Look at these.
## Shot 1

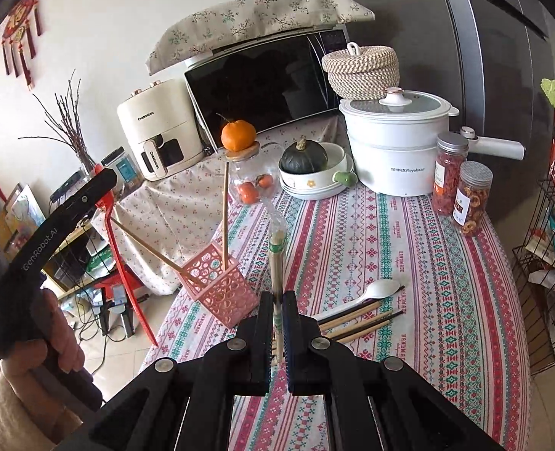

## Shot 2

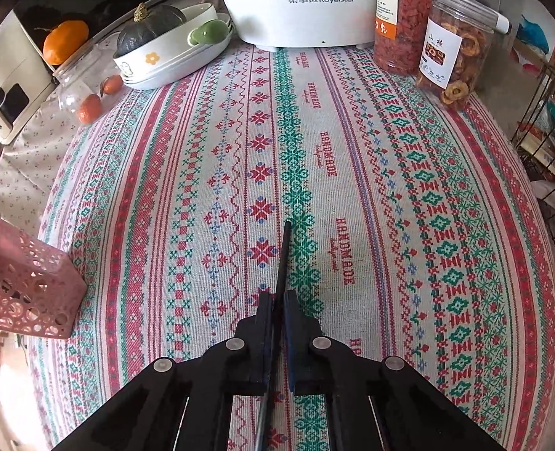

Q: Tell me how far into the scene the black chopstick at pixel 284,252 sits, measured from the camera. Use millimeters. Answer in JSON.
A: {"value_mm": 134}
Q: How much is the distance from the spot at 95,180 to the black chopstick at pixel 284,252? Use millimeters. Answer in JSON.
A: {"value_mm": 225}
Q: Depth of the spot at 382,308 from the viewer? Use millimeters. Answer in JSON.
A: {"value_mm": 112}
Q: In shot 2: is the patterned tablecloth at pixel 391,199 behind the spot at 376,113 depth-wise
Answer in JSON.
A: {"value": false}
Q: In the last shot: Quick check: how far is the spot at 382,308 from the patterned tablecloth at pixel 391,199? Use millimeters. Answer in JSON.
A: {"value_mm": 68}
